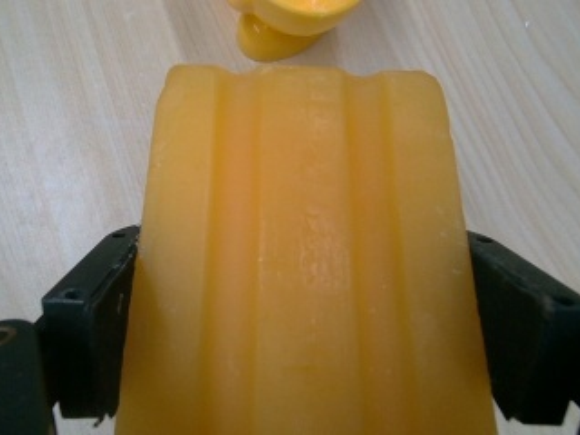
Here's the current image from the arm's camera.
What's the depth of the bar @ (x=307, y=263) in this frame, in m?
about 0.078 m

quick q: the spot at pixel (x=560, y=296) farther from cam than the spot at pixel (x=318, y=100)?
no

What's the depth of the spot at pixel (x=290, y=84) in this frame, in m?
about 0.090 m

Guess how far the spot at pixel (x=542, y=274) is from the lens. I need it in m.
about 0.075 m

